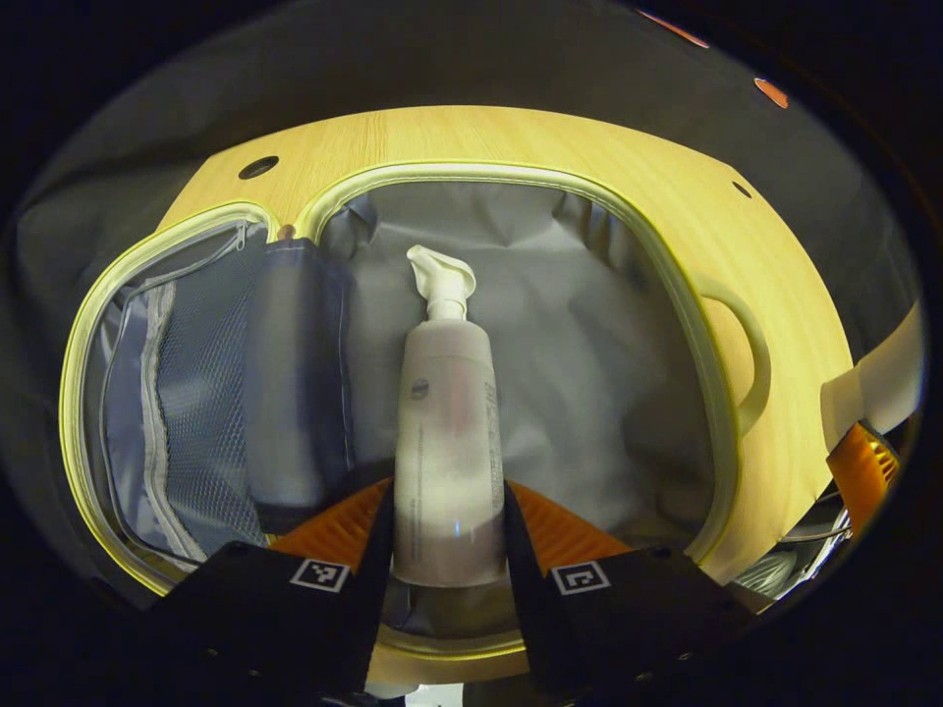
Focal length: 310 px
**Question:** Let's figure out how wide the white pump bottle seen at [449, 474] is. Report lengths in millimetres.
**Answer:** ~44 millimetres

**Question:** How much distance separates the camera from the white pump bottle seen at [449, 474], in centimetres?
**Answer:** ~11.5 centimetres

